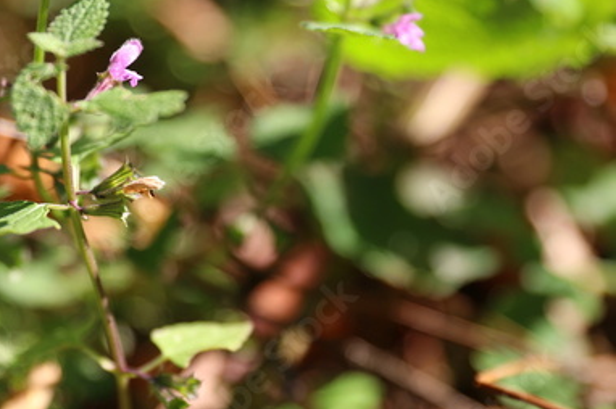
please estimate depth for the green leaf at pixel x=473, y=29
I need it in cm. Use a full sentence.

The distance between the lens and the green leaf at pixel x=473, y=29 is 40.7 cm.

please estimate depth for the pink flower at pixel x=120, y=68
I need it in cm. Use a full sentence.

The distance between the lens and the pink flower at pixel x=120, y=68 is 29.8 cm.

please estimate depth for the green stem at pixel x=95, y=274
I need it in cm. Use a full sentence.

The distance between the lens and the green stem at pixel x=95, y=274 is 31.4 cm.

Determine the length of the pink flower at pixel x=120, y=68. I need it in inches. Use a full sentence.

At its longest, the pink flower at pixel x=120, y=68 measures roughly 0.7 in.

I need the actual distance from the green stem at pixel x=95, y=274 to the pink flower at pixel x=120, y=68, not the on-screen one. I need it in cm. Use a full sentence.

The 3D distance between the green stem at pixel x=95, y=274 and the pink flower at pixel x=120, y=68 comes to 5.3 cm.

